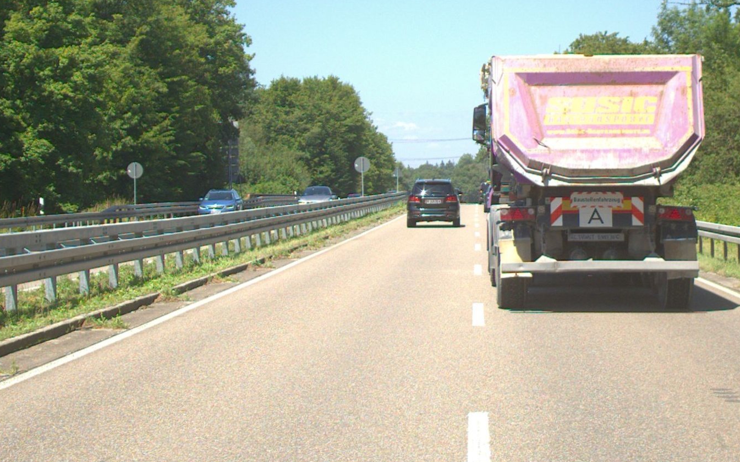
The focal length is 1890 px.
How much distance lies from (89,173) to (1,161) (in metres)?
5.49

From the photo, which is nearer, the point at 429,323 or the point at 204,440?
the point at 204,440

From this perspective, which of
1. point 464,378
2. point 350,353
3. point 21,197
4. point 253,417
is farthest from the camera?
point 21,197

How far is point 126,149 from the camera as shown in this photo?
259ft

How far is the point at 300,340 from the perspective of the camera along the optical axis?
62.9ft

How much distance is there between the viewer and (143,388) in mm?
14639

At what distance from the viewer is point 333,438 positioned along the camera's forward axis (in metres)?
11.6

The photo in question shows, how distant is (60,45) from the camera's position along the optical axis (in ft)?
259

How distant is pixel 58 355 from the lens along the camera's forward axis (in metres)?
17.5

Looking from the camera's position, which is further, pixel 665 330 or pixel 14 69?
pixel 14 69

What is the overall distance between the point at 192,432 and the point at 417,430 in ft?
4.66

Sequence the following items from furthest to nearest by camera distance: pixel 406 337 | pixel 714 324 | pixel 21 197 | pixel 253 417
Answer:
pixel 21 197, pixel 714 324, pixel 406 337, pixel 253 417

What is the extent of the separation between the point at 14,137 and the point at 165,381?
59.6 meters

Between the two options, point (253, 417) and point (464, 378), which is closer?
point (253, 417)

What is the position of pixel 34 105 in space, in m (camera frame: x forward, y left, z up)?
(74.81, 13.22, 4.90)

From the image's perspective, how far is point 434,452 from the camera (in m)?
11.0

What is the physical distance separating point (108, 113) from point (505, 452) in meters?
67.8

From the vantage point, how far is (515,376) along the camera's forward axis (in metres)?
15.4

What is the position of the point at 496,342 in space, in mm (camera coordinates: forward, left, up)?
(18853, -1265, -1105)

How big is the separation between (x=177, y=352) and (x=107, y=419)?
5.19 meters

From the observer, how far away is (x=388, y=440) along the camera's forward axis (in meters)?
11.6

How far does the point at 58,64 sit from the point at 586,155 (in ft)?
189

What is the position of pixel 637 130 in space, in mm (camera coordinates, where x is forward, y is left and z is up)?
(21183, -3019, 1128)
